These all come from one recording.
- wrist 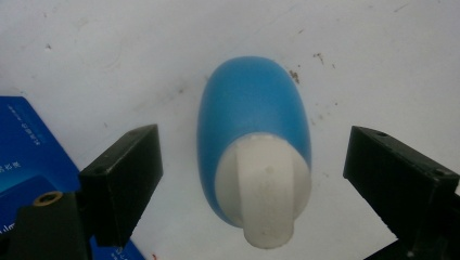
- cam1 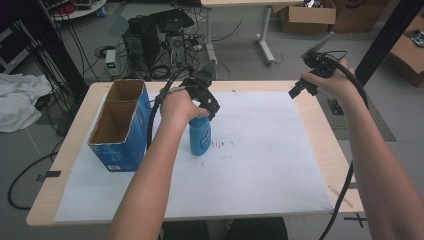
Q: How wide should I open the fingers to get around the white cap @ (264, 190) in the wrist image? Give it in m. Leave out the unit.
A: 0.032
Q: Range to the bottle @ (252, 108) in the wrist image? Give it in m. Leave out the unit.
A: 0.096
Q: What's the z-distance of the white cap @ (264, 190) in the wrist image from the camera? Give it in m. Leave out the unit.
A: 0.071
